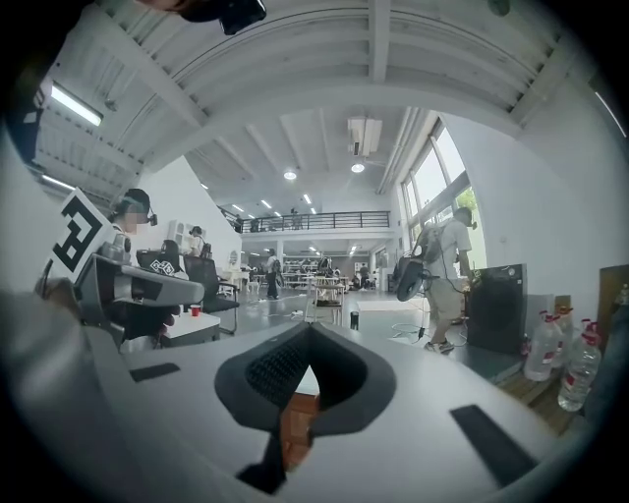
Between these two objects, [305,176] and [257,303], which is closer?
[257,303]

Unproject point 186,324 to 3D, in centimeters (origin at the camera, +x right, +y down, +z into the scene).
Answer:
(-82.8, 48.5, 74.1)

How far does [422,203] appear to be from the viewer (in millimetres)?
3822

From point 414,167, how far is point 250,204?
768.7 cm

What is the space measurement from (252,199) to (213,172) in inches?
92.25

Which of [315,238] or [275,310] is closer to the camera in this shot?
[275,310]

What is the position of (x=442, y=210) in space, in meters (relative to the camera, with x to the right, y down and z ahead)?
(3.125, -0.963, 2.867)

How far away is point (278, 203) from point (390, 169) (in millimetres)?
5431

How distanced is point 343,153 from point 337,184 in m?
1.506

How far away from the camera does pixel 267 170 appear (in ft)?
20.192

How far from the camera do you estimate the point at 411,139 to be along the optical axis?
124.77 inches

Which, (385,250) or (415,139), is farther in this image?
(385,250)

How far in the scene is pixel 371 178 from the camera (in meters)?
6.010

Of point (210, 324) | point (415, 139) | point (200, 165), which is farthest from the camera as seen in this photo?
point (200, 165)

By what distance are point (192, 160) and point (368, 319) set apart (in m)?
8.277

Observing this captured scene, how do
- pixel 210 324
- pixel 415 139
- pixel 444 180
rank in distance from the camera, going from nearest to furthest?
pixel 210 324 < pixel 444 180 < pixel 415 139

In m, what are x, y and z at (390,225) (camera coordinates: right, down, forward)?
(3.269, -1.062, 5.828)

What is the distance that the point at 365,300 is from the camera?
13.079ft

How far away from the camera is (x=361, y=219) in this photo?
605.4cm

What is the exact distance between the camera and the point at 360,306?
333.3 cm

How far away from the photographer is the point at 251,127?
397.1 cm

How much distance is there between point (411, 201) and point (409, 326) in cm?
446.2

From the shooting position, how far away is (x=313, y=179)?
6.499 meters
